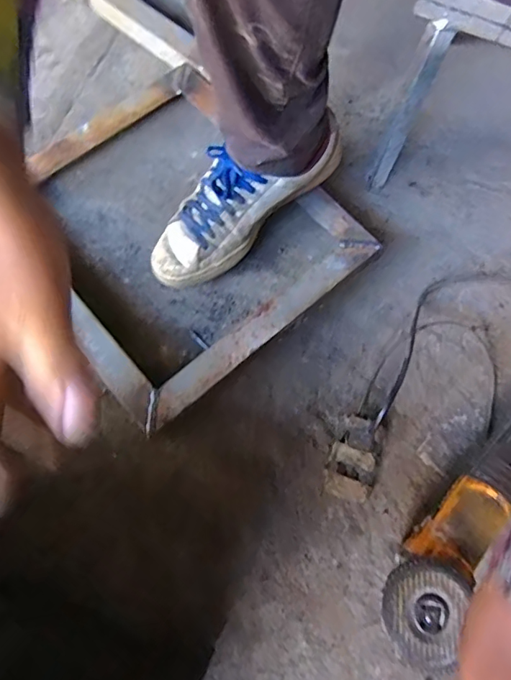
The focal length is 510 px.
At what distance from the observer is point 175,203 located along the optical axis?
27.86 inches

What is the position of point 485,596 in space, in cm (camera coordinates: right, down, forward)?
(14.5, 16.2, 31.9)

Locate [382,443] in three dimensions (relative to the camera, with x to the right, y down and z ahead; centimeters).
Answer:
(14.8, 12.2, 59.2)

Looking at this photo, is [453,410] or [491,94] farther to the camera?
[491,94]

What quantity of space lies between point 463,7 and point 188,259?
408 mm

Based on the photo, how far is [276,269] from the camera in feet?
2.202

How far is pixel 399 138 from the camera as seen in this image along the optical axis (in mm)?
664

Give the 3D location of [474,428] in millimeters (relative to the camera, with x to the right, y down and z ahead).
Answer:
(260, 105, 600)

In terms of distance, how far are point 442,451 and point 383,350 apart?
13.7 centimetres

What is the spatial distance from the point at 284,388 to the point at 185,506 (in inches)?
7.01

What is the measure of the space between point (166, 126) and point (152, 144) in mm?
36

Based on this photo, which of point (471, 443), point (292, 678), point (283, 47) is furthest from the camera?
point (471, 443)

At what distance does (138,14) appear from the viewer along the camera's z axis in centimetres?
79.1

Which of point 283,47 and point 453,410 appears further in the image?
point 453,410

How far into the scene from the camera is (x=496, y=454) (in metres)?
0.540

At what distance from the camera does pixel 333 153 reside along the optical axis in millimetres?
624

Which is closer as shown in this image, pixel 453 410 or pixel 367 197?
pixel 453 410

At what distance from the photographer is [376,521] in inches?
22.24

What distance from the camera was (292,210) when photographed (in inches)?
27.31

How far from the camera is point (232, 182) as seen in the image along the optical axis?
1.887 ft

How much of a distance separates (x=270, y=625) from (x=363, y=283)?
0.419 metres

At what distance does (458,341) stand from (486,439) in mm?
126

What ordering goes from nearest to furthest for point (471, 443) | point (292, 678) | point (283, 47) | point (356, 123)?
point (283, 47) → point (292, 678) → point (471, 443) → point (356, 123)
